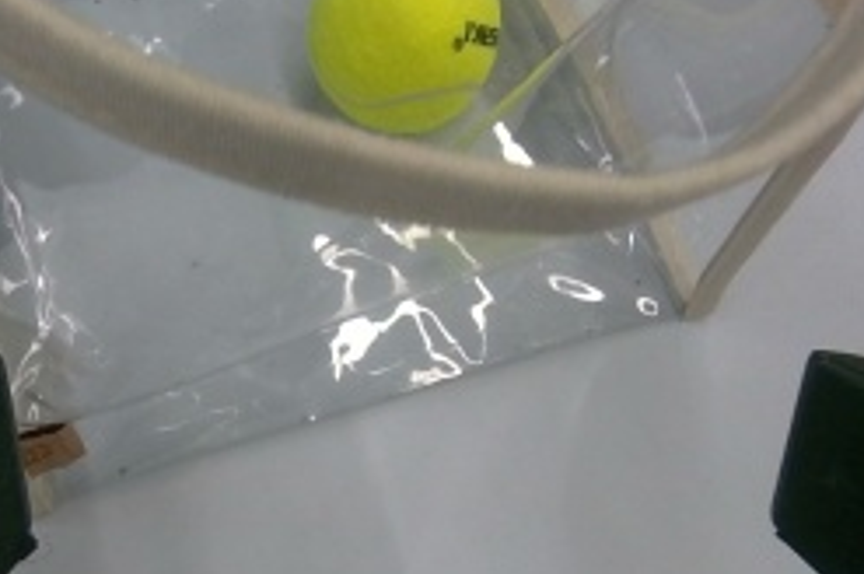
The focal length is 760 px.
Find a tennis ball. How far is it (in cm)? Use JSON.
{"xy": [404, 29], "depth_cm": 24.1}
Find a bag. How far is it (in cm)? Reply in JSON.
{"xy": [113, 208], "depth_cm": 28.3}
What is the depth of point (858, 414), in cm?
7.7
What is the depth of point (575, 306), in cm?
27.4
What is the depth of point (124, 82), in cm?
6.7
